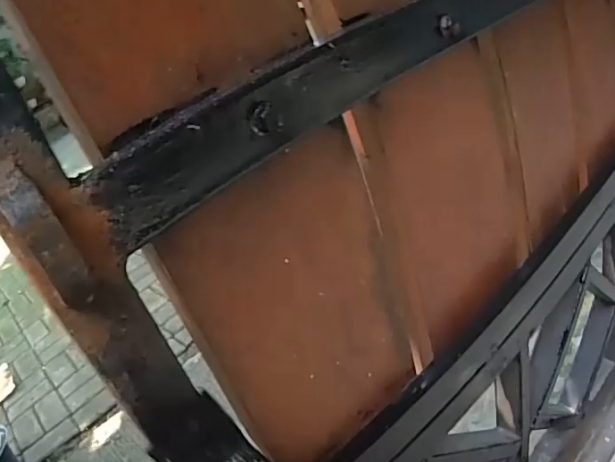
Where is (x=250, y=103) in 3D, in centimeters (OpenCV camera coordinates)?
(-2.6, -6.2, 26.2)

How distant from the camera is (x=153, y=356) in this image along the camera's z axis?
0.253m

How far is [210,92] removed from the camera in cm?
26.8

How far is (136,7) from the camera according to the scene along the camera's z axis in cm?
23.6

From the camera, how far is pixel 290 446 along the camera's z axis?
0.362 m

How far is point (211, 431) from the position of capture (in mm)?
270

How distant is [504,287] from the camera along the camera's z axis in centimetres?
50.4

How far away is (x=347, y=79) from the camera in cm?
30.0

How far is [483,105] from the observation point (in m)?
0.429

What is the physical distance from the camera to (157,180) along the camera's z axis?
0.237 m
